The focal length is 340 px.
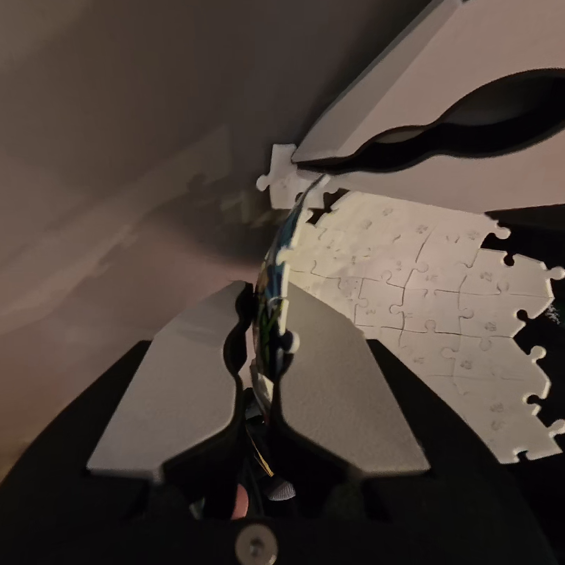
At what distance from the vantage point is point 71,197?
0.098 metres

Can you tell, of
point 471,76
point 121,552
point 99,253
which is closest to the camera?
point 121,552

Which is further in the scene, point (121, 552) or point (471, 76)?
point (471, 76)

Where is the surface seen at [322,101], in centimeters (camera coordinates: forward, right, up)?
(12.7, 1.3, 6.2)

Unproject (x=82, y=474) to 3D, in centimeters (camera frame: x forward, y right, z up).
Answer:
(5.7, -3.6, -3.5)

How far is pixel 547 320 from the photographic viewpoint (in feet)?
0.977

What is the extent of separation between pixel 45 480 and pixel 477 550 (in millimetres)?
72

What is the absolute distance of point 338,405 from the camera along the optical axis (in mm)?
74

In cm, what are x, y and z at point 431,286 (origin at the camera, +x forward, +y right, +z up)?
(18.2, 7.5, -0.4)

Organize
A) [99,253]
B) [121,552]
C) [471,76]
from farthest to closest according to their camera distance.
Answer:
[99,253] > [471,76] > [121,552]

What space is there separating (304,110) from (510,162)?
66mm

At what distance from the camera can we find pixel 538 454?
5.48 inches

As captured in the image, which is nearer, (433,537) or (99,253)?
(433,537)

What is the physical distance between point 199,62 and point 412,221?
4.51 inches

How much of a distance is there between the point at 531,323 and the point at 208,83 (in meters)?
0.318

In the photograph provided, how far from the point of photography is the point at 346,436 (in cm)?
6.7

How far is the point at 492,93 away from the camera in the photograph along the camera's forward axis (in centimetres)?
11.2

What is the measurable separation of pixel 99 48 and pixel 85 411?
82mm

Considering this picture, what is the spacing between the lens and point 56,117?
0.084 m

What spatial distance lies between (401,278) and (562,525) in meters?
0.269

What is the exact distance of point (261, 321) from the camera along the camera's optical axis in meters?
0.102

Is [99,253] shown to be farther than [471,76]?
Yes

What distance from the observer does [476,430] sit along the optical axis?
0.158 metres
